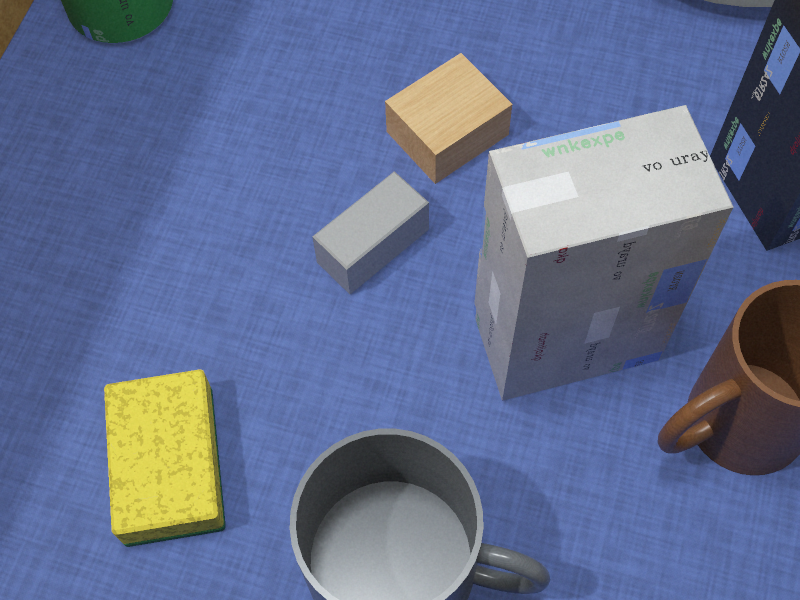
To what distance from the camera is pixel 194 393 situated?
2.022 feet

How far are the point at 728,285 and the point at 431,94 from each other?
216 mm

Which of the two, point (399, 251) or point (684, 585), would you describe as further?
point (399, 251)

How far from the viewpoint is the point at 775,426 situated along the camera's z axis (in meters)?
0.55

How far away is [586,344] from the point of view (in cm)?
59.8

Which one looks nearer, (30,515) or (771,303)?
(771,303)

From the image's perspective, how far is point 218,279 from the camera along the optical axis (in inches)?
26.80

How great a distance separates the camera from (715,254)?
68.2 cm

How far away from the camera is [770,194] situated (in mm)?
654

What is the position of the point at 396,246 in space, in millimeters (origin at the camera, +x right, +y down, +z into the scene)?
(-2, -32, 674)

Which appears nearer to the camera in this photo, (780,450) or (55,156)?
(780,450)

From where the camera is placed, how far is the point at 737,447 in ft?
1.95

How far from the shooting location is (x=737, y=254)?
0.68 metres

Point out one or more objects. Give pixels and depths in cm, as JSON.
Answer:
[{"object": "block", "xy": [448, 117], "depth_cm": 69.1}]

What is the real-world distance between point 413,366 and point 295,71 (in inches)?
9.01

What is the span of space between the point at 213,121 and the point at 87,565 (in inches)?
11.59

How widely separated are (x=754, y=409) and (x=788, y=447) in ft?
0.15

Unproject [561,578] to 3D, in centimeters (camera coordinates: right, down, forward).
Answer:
(8.6, 14.9, 59.7)
